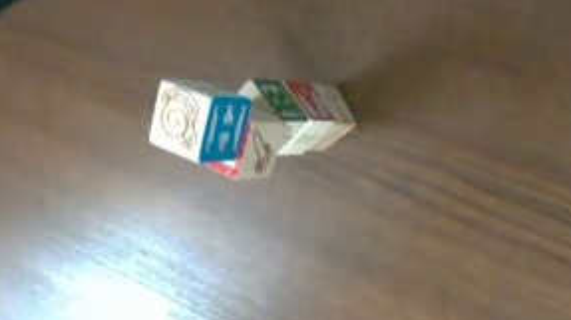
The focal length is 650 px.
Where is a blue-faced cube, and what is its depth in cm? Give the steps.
Position in the image: (197, 116)
Endpoints: (153, 111), (247, 132)
Apparent size = √((247 − 153)² + (132 − 111)²) = 96 px
Real size ≈ 4.3 cm
Distance from the camera = focal length × real size / apparent size = 650 × 4.3 / 96 = 29.1 cm
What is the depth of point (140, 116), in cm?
50.3
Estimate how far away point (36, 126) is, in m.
0.574
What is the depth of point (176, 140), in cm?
28.7
